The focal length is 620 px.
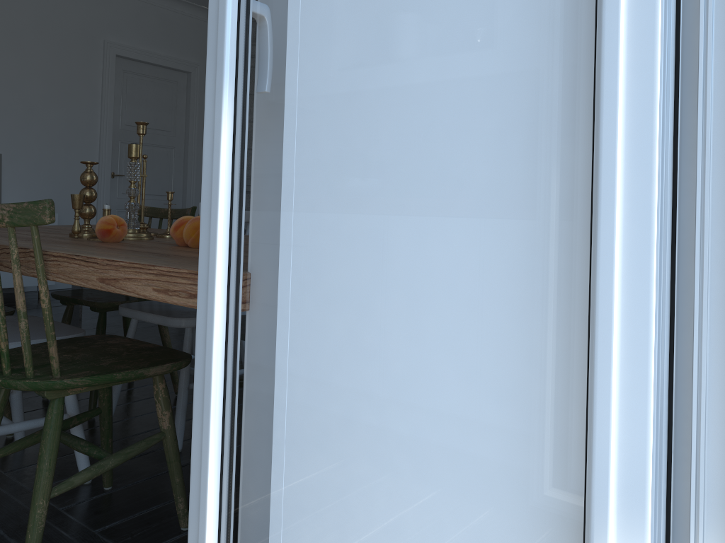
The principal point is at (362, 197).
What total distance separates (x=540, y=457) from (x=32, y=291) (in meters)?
13.3

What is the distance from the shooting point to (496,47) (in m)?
16.4

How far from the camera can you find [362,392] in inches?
616

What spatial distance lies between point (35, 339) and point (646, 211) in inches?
67.4

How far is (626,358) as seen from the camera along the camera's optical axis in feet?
1.59

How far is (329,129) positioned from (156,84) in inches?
378

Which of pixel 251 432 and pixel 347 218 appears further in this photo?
pixel 347 218

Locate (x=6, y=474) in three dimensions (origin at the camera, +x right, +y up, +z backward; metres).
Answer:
(-1.07, -0.83, -1.87)

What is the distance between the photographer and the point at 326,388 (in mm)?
15421

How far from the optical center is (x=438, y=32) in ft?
53.7

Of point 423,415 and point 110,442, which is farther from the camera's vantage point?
point 423,415

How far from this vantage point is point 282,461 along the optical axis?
14370mm

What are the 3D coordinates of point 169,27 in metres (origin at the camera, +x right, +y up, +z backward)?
(-2.12, 1.87, -6.86)

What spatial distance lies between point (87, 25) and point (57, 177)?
153cm

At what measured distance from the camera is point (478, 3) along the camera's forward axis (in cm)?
1622

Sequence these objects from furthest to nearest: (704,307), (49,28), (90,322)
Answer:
1. (49,28)
2. (90,322)
3. (704,307)

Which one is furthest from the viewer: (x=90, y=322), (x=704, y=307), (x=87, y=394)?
(x=90, y=322)

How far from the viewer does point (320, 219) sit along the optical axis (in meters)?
16.2

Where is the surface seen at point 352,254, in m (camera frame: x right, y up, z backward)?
(-0.25, -1.50, -16.38)

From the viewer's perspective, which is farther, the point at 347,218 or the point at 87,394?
the point at 347,218

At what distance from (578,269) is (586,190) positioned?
2.10 meters

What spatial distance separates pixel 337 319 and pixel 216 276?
15499 mm

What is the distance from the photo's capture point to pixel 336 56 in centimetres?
1606
